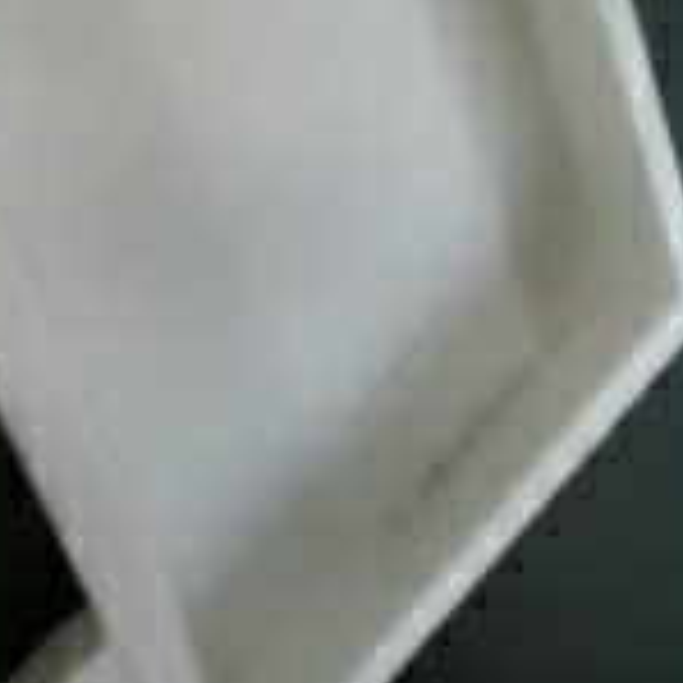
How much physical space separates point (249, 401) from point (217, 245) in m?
0.017

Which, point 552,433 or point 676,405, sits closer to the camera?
point 552,433

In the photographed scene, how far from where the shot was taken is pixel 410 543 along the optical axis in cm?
13.3

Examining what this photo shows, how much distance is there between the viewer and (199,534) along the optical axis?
0.135m

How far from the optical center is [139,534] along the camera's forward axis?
0.131m

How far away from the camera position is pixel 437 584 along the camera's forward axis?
0.122 m

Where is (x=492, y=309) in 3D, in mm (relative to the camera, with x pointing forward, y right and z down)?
(142, 29, -3)

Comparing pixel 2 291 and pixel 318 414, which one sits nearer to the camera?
pixel 2 291

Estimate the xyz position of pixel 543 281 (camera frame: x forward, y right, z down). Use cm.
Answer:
(14.4, 3.9, -0.6)

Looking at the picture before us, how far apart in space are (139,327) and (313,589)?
0.044 m

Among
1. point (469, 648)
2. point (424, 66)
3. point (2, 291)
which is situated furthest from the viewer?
point (469, 648)

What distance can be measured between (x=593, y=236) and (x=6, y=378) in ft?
0.342

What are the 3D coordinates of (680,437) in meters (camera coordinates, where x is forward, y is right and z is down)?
(0.269, 0.123, 0.020)

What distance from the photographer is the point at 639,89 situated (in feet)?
0.383

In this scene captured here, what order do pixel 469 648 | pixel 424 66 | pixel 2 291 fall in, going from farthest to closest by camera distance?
pixel 469 648
pixel 424 66
pixel 2 291

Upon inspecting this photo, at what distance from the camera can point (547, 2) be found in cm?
12.9

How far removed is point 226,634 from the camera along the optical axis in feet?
0.451

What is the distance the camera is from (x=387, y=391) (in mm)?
140

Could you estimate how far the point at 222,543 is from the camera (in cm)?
13.6

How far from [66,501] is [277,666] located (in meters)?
0.045

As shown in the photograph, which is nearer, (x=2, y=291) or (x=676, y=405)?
(x=2, y=291)

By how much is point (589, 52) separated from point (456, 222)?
29 millimetres
